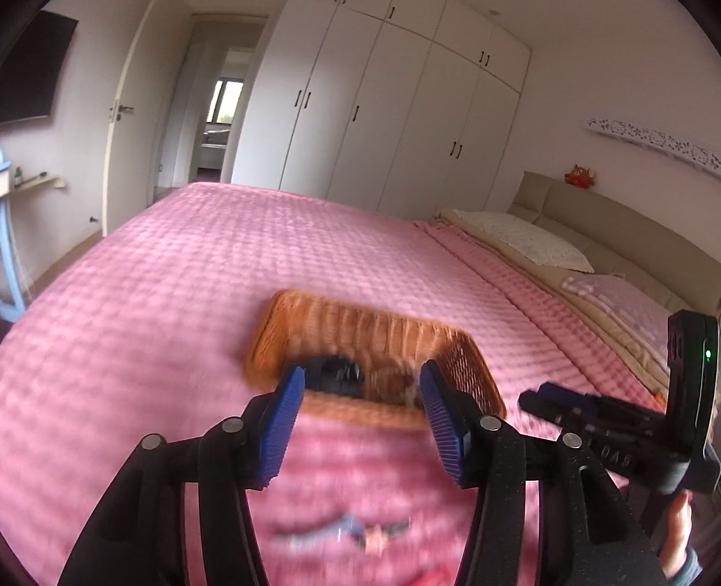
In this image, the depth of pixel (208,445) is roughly 0.064 meters.
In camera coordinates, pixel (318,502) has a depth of 0.201 meters.
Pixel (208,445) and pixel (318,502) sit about 0.197 meters from each other.
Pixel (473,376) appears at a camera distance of 0.359 meters.
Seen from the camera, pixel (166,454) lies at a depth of 0.060 meters.
